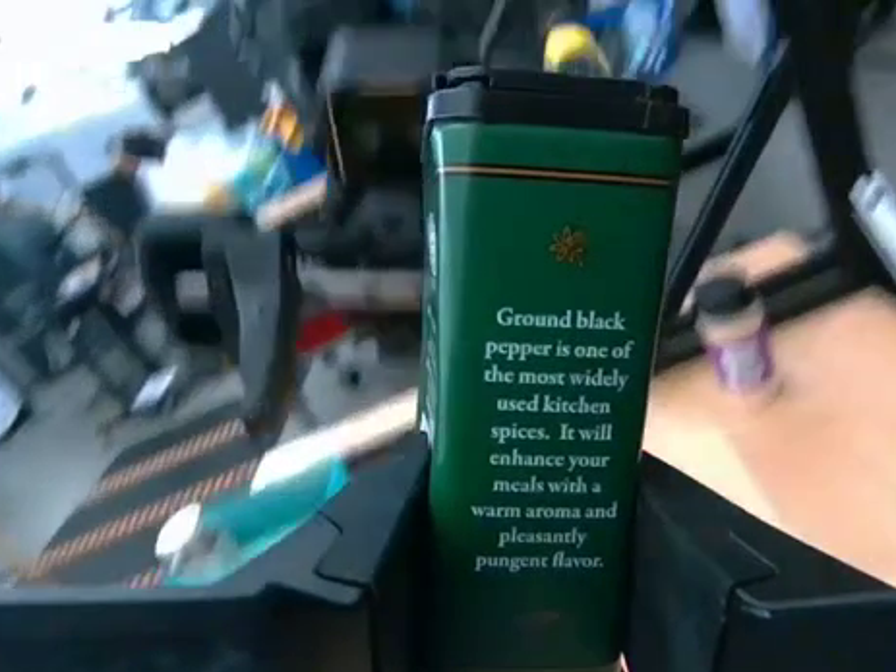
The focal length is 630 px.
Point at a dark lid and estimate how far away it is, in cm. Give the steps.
Position in the image: (496, 95)
Edges: (431, 93), (686, 109)
Size in pixels = sqrt((686 - 431)^2 + (109 - 93)^2) = 256 px
Actual size ≈ 3.0 cm
Depth = focal length * actual size / size in pixels = 630 * 3.0 / 256 = 7.4 cm
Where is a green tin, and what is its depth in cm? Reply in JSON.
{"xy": [552, 146], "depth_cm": 7.3}
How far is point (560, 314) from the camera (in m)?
0.077
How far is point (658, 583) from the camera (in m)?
0.077
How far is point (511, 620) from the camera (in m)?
0.083
